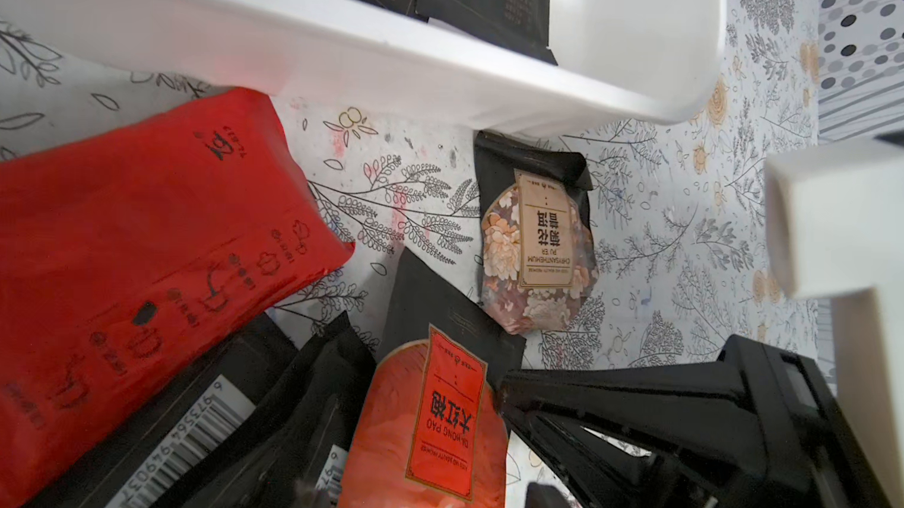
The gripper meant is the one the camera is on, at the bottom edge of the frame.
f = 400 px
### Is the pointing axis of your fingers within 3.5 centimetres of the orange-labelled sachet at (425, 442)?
yes

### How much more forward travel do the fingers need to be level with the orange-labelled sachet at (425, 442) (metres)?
about 0.032 metres

